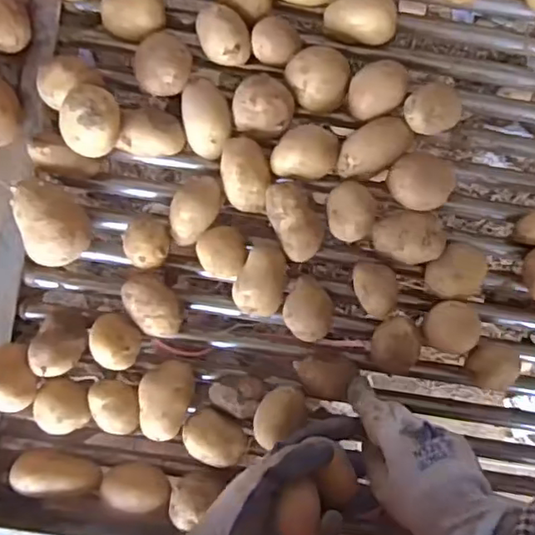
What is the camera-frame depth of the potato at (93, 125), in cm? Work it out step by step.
Opposite edges: (89, 84), (89, 158)
True size across the line of sight: about 6.1 cm
Size in pixels = 158 - 84 = 74 px
Focal length: about 610 px
Distance = focal length * true size / size in pixels = 610 * 6.1 / 74 = 50.3 cm
